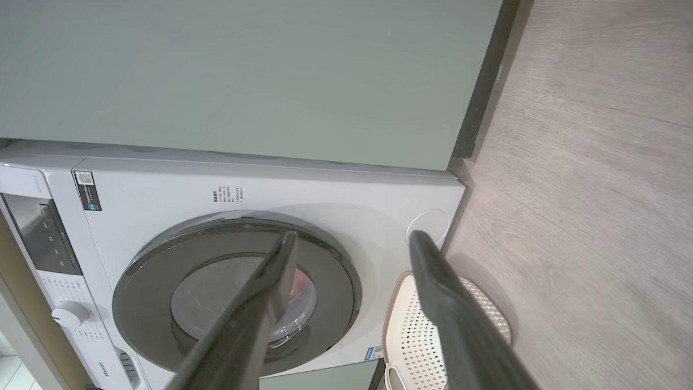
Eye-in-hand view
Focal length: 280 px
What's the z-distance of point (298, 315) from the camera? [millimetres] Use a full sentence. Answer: Point (298, 315) appears at a camera distance of 713 millimetres.
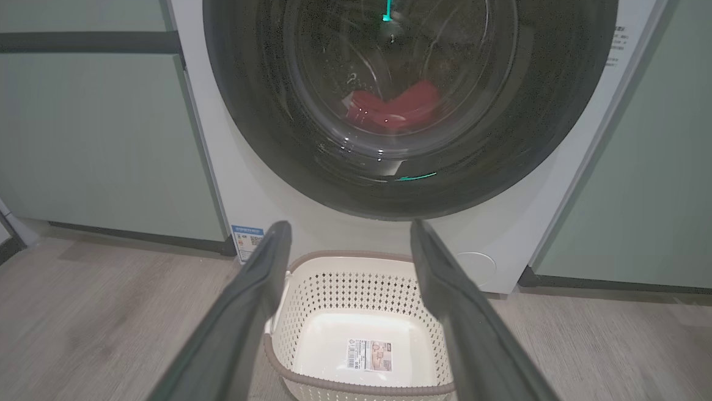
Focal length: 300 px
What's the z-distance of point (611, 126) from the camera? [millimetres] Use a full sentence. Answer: Point (611, 126) appears at a camera distance of 447 millimetres.
